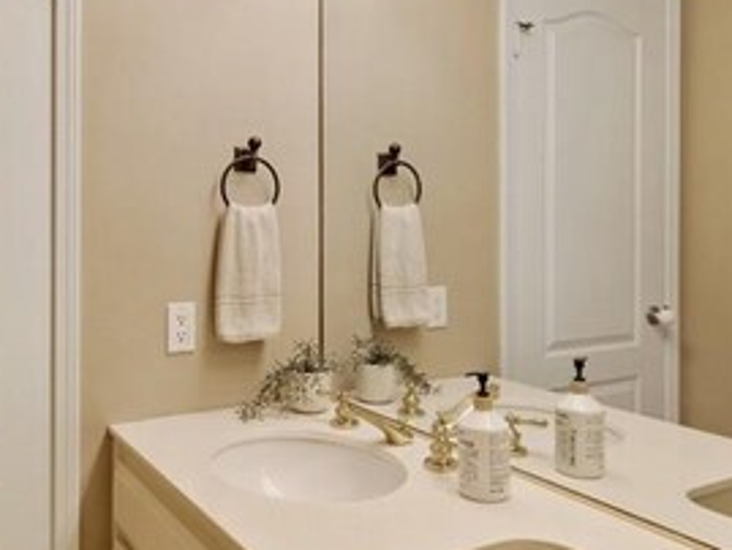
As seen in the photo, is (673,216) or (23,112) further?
(23,112)

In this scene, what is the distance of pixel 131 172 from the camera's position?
5.47 ft

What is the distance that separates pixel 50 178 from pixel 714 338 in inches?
50.8

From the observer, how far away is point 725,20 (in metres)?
1.14

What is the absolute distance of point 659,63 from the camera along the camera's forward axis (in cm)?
124

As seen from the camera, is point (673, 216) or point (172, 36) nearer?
point (673, 216)

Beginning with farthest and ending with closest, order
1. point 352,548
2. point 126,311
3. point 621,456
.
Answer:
point 126,311 > point 621,456 > point 352,548

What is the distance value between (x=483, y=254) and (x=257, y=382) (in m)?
0.68

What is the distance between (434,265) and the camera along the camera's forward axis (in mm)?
1712

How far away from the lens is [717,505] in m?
1.18

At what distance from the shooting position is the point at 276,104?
1.89m

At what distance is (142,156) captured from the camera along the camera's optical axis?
1681mm

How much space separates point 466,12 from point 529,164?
1.22ft

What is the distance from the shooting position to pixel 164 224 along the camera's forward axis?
67.8 inches

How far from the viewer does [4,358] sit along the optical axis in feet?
5.02

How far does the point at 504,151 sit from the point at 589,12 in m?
0.30

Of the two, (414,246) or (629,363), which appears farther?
(414,246)

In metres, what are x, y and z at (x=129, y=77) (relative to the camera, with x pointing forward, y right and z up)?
(1.65, -0.55, 0.46)

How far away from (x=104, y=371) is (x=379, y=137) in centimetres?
85

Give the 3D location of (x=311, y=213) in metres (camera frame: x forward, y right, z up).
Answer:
(1.96, -0.15, 0.16)

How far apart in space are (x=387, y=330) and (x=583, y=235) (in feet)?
1.98

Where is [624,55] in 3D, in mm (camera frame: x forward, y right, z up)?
(1296, 416, 366)

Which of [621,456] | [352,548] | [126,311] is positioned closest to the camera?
[352,548]
